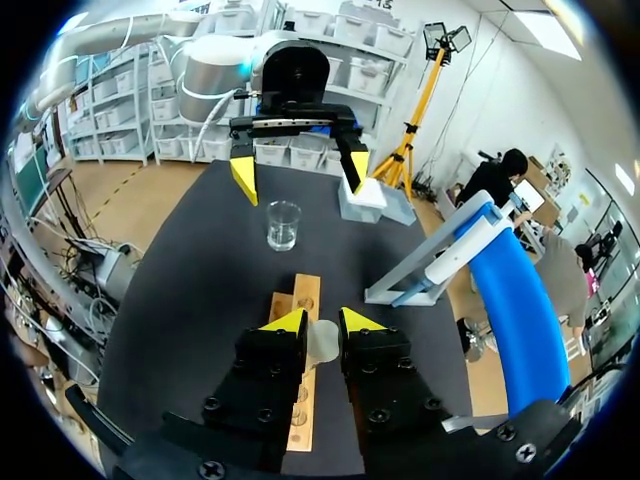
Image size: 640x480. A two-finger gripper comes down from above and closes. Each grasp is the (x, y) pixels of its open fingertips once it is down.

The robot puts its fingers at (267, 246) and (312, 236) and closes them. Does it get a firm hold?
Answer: No

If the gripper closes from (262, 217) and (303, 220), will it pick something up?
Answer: Yes

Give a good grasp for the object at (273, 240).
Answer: [[261, 223], [303, 227]]

